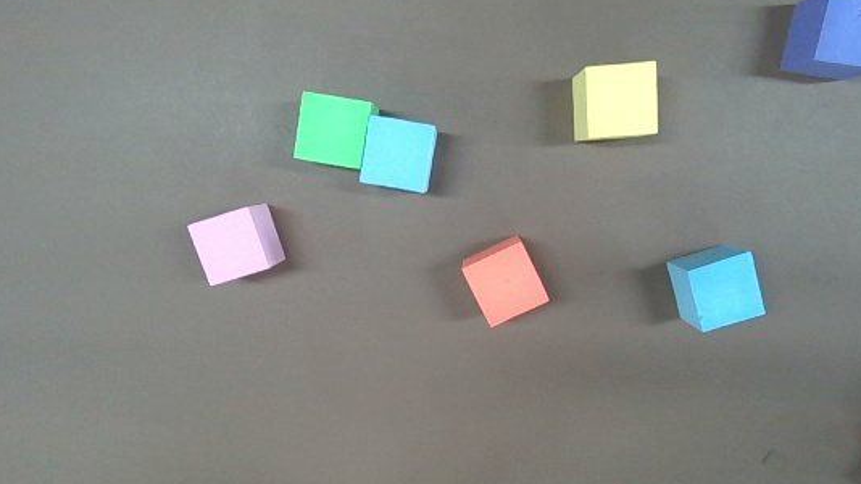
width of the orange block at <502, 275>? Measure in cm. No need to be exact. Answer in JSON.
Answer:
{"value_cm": 6}
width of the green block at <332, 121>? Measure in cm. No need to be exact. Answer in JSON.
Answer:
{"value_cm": 6}
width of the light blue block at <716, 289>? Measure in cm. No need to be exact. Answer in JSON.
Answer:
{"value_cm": 7}
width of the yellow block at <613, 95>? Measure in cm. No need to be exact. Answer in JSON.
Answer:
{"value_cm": 7}
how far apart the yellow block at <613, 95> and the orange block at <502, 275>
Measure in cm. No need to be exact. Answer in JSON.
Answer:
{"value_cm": 18}
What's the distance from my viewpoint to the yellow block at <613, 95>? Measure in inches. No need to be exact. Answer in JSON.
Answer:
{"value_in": 21}
